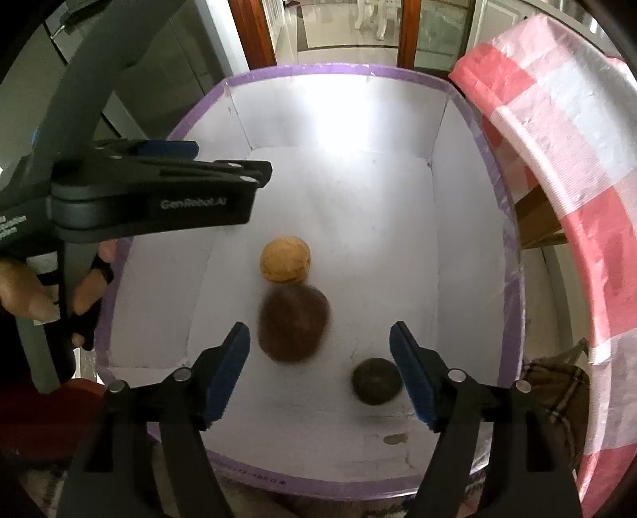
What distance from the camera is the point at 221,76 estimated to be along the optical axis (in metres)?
0.876

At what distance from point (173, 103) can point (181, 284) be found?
118.9 cm

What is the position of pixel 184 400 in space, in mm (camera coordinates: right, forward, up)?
(-43, 60, -43)

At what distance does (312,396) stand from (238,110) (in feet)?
1.024

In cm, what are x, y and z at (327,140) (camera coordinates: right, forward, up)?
(0.9, 27.4, 15.3)

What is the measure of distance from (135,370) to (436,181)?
34.7cm

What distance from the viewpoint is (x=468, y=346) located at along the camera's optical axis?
136 mm

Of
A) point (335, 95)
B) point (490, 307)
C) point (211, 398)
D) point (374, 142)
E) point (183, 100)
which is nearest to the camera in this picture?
point (211, 398)

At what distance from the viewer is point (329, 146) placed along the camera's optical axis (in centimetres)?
28.3

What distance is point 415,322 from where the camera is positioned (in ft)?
0.676

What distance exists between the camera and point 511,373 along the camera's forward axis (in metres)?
0.083

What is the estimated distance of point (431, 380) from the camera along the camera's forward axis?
0.073 meters

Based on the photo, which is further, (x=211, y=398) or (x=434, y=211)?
(x=434, y=211)

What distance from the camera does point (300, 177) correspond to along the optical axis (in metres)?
0.273

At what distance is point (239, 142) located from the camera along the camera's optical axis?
267 millimetres

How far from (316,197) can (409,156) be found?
130 millimetres

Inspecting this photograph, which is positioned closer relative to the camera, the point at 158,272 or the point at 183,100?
the point at 158,272

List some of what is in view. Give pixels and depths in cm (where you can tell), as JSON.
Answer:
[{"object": "box", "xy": [339, 72], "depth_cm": 19.1}, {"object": "larger brown fruit", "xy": [293, 327]}, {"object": "small dark fruit", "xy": [376, 381], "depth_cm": 17.8}, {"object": "yellow round fruit", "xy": [285, 259], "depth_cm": 19.4}]
